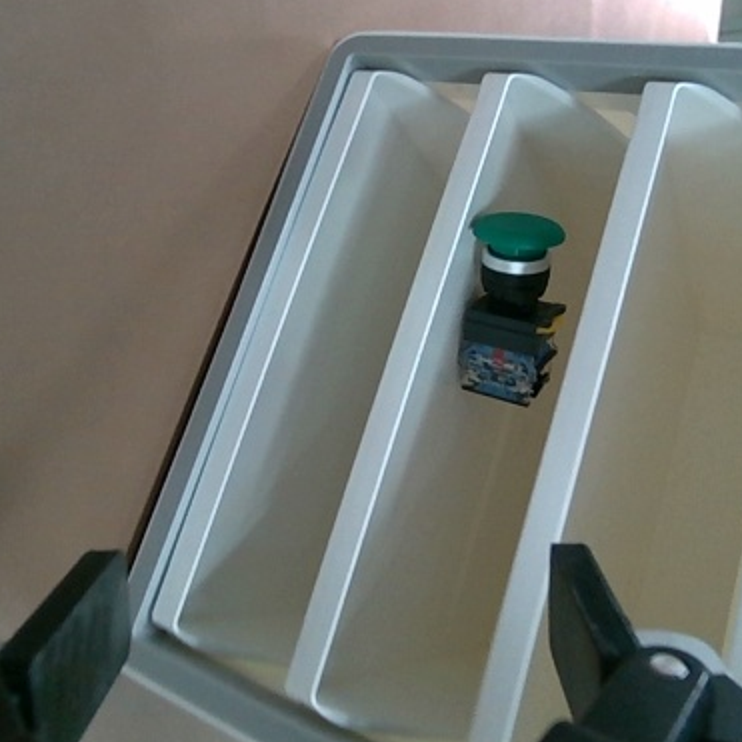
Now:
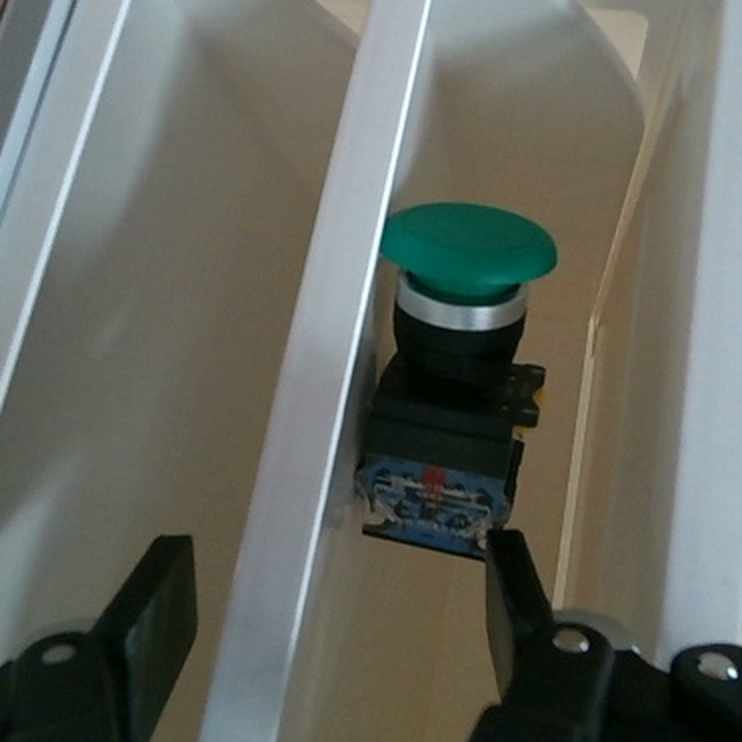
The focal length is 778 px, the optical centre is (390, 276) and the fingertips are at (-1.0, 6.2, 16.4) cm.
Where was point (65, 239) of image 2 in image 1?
[325, 220]
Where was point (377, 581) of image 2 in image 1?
[469, 410]
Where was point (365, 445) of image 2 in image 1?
[463, 336]
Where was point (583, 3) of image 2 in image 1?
[595, 107]
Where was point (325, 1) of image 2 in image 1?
[462, 104]
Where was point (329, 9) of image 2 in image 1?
[464, 108]
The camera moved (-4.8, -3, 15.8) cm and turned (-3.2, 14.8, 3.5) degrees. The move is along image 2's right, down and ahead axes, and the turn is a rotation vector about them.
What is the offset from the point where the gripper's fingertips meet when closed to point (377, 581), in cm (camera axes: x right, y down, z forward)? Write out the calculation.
Match in image 1: (469, 410)
Lens distortion: small
Corrected for the turn = (469, 410) rotated by (3.2, -14.8, -3.5) degrees = (274, 367)
Parallax in y = 367 - 581 = -214 px
Pixels from centre = 367 - 276 = 91 px
Depth = (focal length * move down - pixels from centre * move ahead) / parallax = (778 * (-3) - 91 * 15.8) / (-214) = (-2334 - 1437.8) / (-214) = -3771.8 / (-214) = 17.6 cm
Right of the camera = (x - centre x) * depth / focal length = (377 - 390) * 17.6 / 778 = -0.3 cm
Down from the camera = (y - centre y) * depth / focal length = (581 - 276) * 17.6 / 778 = 6.9 cm
From the fingertips = (right, down, depth) - fingertips = (-0.3, 6.9, 17.6) - (-1.0, 6.2, 16.4) = (0.7, 0.7, 1.2) cm
Between the fingers? maybe
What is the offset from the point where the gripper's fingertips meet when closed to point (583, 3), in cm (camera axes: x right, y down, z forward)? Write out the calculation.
Match in image 1: (595, 107)
Lens distortion: small
Corrected for the turn = (595, 107) rotated by (3.2, -14.8, -3.5) degrees = (379, 61)
Parallax in x = 379 - 583 = -204 px
Pixels from centre = 379 - 390 = -11 px
Depth = (focal length * move right - pixels from centre * move ahead) / parallax = (778 * (-4.8) - (-11) * 15.8) / (-204) = (-3734.4 - (-173.8)) / (-204) = -3560.6 / (-204) = 17.5 cm
Right of the camera = (x - centre x) * depth / focal length = (583 - 390) * 17.5 / 778 = 4.3 cm
Down from the camera = (y - centre y) * depth / focal length = (3 - 276) * 17.5 / 778 = -6.1 cm
From the fingertips = (right, down, depth) - fingertips = (4.3, -6.1, 17.5) - (-1.0, 6.2, 16.4) = (5.3, -12.3, 1.1) cm
Between the fingers? no
